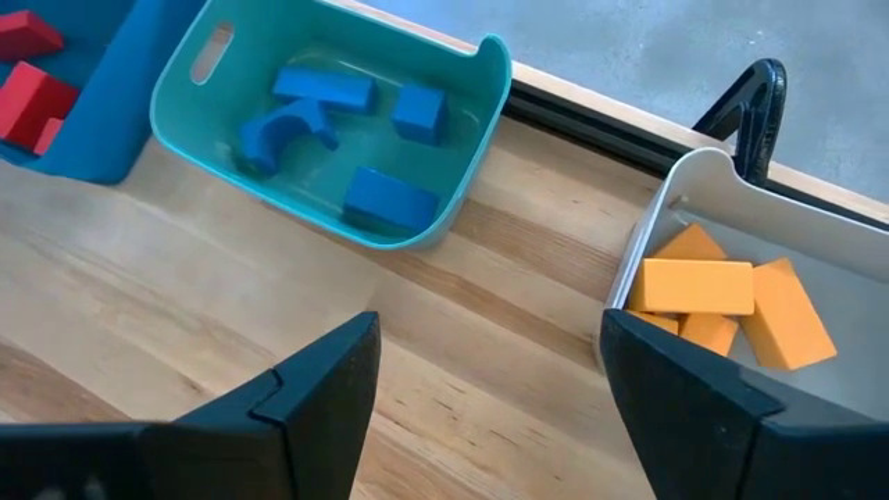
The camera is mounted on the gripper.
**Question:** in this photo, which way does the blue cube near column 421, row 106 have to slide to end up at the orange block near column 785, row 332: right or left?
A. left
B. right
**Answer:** B

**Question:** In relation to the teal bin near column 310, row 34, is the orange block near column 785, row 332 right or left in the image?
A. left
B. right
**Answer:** B

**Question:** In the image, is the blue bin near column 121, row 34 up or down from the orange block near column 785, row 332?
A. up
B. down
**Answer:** A

